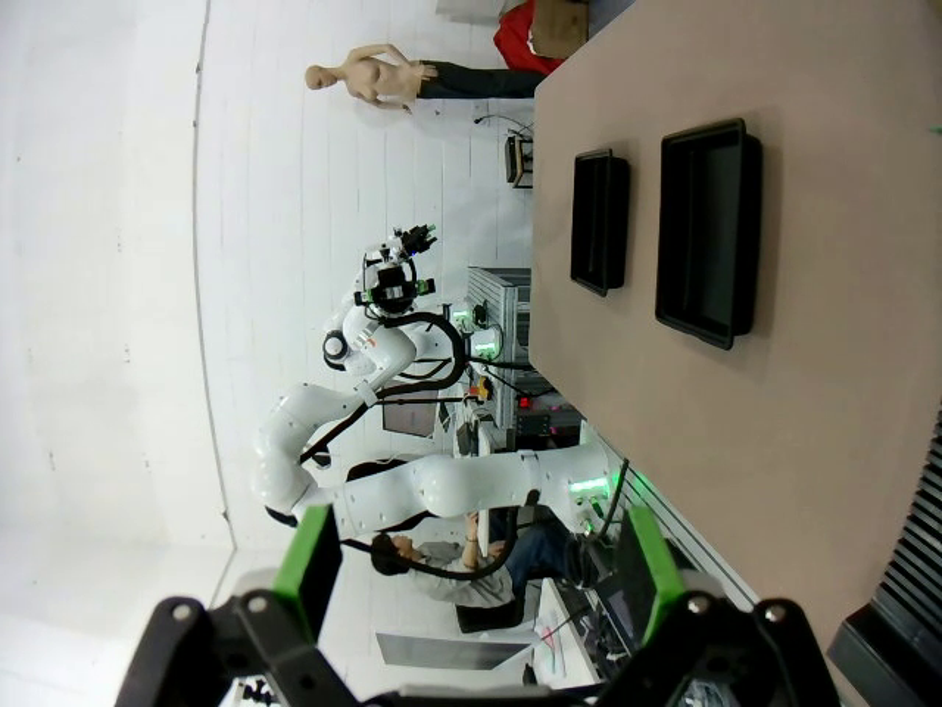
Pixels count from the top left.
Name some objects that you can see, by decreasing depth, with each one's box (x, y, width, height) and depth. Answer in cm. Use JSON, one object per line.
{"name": "computer monitor", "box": [383, 392, 54, 45], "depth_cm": 329.4}
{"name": "black office chair", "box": [455, 570, 103, 63], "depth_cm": 308.2}
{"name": "mannequin", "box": [305, 44, 240, 69], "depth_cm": 289.4}
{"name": "red bag", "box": [493, 0, 69, 75], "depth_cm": 284.0}
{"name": "computer monitor", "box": [375, 632, 156, 38], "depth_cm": 117.1}
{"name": "black plastic tray", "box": [570, 150, 60, 146], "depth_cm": 68.7}
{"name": "black plastic tray", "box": [655, 119, 107, 230], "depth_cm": 45.2}

